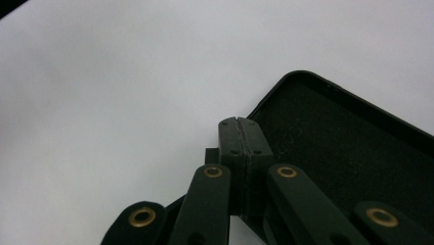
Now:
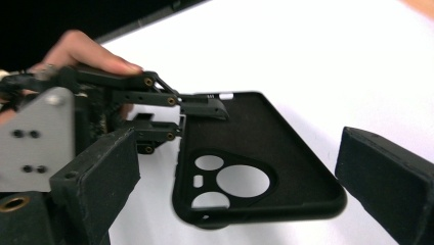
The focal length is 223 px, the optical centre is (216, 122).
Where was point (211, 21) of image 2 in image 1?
out of view
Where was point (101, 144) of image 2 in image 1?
on the gripper
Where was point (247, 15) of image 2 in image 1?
out of view
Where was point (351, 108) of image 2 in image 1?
out of view
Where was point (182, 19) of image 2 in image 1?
out of view
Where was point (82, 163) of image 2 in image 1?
on the gripper
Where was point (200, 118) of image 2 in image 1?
moved
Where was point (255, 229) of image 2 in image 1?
out of view
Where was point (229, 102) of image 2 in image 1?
moved
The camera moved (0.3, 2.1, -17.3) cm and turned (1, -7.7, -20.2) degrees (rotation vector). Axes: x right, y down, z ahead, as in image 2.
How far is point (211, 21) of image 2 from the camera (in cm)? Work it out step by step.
Same point in image 1: out of view, so can't triangulate
Depth: about 39.0 cm
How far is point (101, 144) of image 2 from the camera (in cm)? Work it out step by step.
Same point in image 1: it moves with the camera, so can't triangulate
Depth: about 7.7 cm
